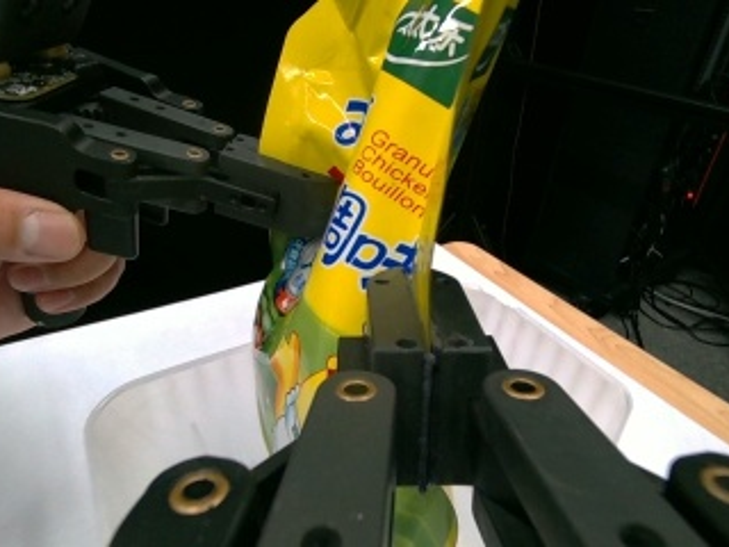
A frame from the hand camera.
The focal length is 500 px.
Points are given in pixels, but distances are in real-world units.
The spot at pixel (408, 194) to the spot at pixel (668, 215), how far?
=> about 72.8 in
The spot at pixel (413, 108) to the spot at pixel (541, 292), how far?
=> about 18.2 in
The spot at pixel (611, 33) to the spot at pixel (399, 78), how far?
=> about 67.2 in
What's the depth to the spot at pixel (413, 108)?
=> about 3.8 in
distance camera the spot at pixel (541, 292)
=> about 20.6 in
